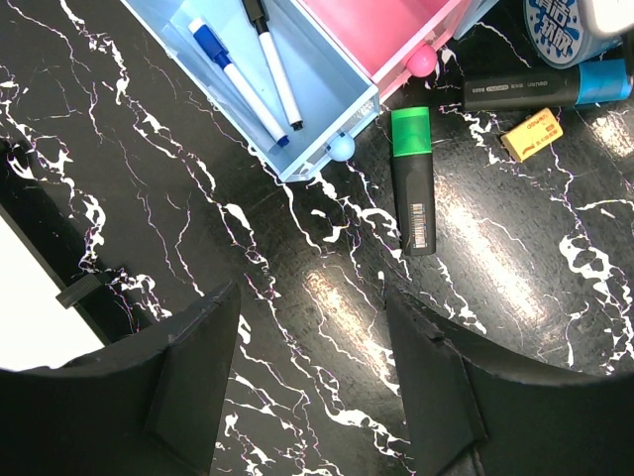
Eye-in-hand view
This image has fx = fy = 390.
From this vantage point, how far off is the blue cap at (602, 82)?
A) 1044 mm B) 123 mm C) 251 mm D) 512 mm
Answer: C) 251 mm
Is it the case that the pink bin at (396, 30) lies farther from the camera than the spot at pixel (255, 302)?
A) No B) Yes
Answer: A) No
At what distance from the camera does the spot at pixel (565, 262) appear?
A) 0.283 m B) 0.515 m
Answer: A) 0.283 m
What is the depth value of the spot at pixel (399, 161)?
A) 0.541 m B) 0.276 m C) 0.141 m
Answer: B) 0.276 m
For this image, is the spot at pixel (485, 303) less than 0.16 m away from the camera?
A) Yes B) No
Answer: B) No
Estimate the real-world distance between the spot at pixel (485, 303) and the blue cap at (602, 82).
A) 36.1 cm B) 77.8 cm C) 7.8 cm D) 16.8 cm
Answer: D) 16.8 cm
